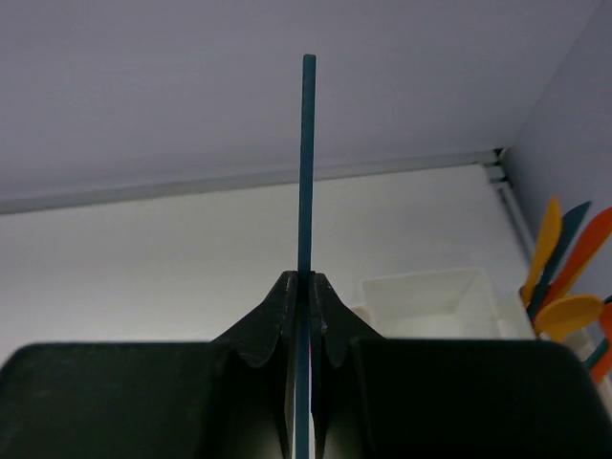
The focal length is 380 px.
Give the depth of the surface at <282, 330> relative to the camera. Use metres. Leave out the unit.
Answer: 0.086
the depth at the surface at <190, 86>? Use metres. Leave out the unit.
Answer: 0.427
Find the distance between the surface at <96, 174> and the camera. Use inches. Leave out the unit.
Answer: 21.0
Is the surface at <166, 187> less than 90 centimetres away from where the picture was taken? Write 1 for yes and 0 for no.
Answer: 1
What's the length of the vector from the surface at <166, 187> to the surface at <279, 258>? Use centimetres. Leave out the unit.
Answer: 20.5
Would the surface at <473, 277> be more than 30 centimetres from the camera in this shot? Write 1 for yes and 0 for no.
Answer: 1
